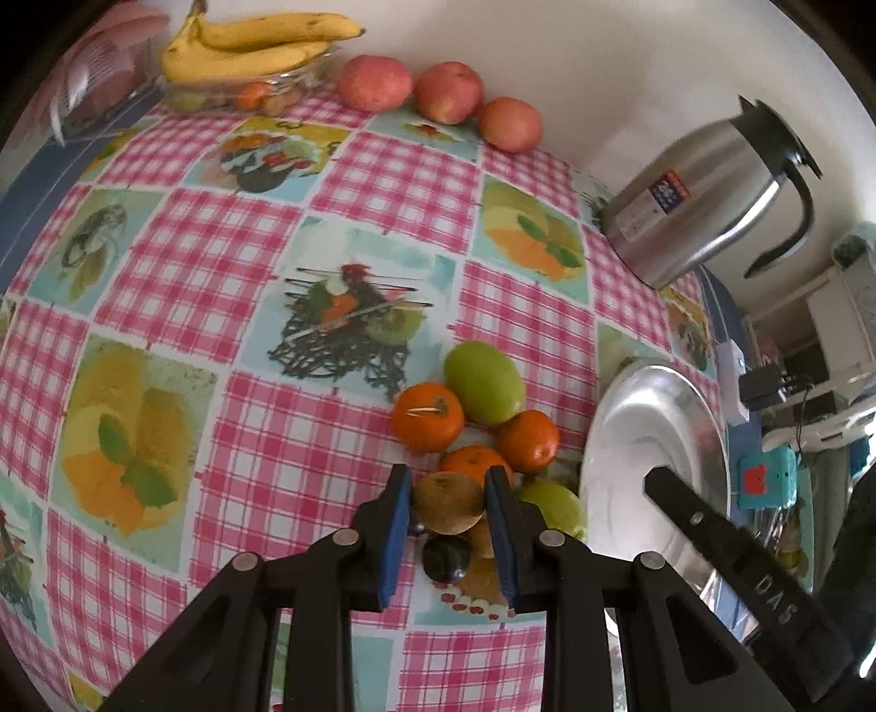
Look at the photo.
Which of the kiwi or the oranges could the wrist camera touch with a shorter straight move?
The kiwi.

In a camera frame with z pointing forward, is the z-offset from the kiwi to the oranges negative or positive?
Positive.

